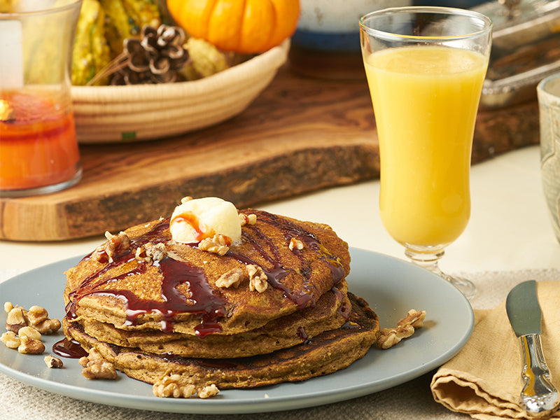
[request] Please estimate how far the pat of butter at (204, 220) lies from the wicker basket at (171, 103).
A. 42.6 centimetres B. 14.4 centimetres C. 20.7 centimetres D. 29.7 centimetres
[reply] D
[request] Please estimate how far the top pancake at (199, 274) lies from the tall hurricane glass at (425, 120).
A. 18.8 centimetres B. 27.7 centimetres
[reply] A
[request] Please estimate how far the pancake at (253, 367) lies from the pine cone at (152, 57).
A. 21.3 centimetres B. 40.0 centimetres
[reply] B
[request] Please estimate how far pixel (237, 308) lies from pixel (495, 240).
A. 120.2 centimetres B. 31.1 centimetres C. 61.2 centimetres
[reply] B
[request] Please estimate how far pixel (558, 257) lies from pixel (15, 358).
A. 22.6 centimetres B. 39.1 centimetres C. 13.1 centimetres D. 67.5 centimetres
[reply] B
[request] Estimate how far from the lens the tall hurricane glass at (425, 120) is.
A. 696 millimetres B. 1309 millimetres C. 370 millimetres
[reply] A
